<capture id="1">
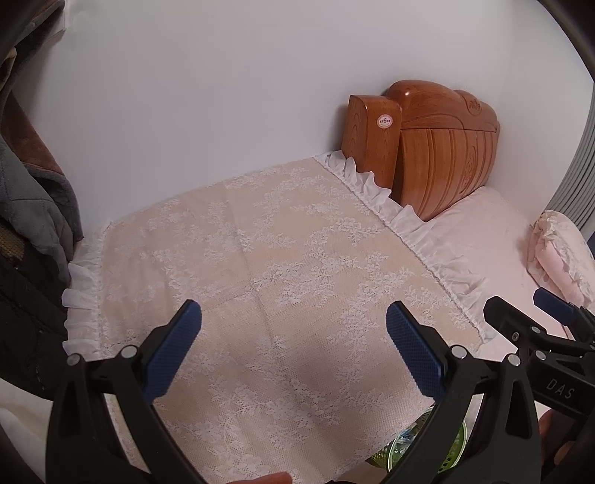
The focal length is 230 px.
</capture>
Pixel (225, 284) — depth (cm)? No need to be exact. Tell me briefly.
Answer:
Maybe 34cm.
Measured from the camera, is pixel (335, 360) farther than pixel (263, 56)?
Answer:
No
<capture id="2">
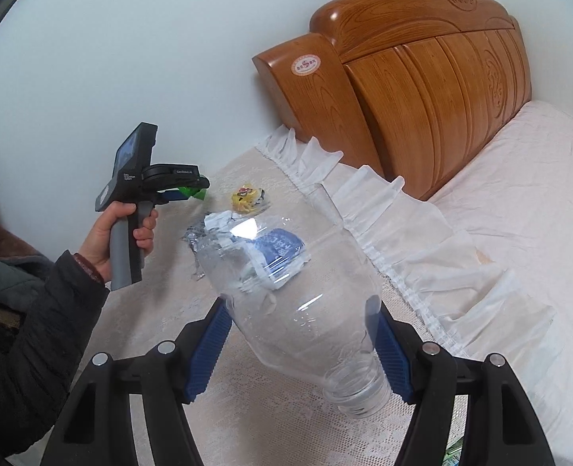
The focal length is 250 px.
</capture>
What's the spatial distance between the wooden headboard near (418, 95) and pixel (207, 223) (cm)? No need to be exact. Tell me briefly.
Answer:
51cm or so.
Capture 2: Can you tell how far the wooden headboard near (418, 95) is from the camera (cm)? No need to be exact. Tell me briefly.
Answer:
Estimated at 43cm.
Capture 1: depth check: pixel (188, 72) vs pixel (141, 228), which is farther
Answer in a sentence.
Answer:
Pixel (141, 228) is farther.
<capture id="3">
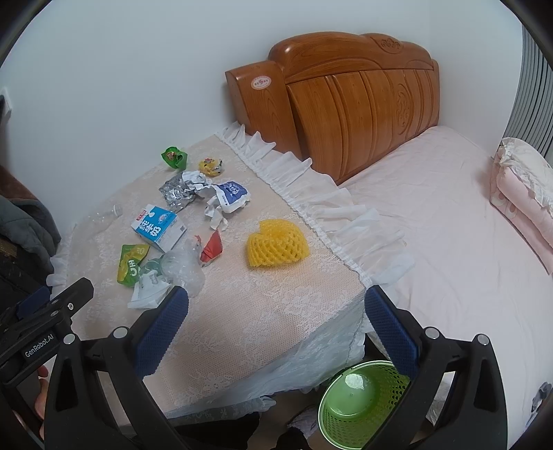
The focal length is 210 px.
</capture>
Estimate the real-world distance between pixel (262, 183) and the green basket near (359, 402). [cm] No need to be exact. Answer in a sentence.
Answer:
It comes to 76cm.
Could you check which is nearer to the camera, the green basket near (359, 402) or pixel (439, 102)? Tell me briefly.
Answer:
The green basket near (359, 402), I think.
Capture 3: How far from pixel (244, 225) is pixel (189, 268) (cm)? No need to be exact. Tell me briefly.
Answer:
Just about 12cm.
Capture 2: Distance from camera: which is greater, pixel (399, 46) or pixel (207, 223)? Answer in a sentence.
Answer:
Pixel (399, 46) is the more distant one.
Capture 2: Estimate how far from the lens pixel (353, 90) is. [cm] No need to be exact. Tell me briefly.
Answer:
About 41cm.
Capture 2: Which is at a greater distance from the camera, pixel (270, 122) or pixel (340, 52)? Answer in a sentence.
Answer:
Pixel (270, 122) is further.
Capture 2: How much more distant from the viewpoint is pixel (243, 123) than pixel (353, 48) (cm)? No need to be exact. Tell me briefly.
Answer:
by 11cm
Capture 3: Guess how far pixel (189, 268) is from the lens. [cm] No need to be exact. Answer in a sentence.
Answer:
I'd say 28cm.
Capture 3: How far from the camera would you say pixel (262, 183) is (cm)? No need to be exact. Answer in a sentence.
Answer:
Pixel (262, 183) sits about 42cm away.
